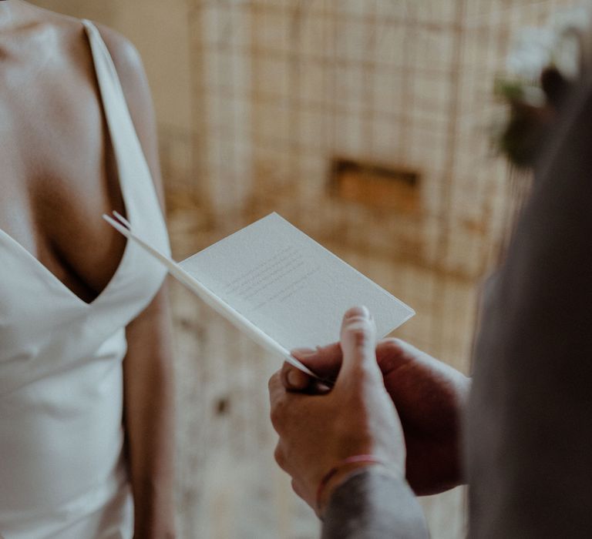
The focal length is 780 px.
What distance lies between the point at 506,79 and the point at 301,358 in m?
0.97

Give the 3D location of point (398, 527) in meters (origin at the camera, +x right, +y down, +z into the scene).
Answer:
(0.06, 0.16, 0.47)

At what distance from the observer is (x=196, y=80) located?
9.66ft

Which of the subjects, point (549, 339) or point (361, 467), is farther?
point (361, 467)

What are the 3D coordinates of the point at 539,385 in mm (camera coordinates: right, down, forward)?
(93, 44, 296)

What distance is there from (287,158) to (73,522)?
2440 millimetres

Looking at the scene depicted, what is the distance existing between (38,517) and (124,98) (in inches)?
19.8

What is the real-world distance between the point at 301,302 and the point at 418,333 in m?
2.04

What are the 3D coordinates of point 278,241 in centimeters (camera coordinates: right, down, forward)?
(-1, -2, 67)

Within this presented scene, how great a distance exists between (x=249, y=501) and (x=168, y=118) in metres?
1.69

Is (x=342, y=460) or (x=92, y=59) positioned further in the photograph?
(x=92, y=59)

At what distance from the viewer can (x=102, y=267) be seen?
904mm

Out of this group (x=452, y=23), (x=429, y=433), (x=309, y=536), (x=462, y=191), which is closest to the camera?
(x=429, y=433)

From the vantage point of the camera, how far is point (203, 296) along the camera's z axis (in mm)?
603

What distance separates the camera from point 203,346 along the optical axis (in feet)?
6.70

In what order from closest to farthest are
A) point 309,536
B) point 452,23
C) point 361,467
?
point 361,467 → point 309,536 → point 452,23

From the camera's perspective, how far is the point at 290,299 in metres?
0.63

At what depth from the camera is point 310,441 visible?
588 mm

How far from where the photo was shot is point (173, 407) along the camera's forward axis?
1.02m

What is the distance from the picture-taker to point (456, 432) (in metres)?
0.68

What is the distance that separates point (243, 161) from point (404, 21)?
0.84 m

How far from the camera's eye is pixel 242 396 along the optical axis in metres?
2.22

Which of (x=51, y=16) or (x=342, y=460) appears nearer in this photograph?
(x=342, y=460)
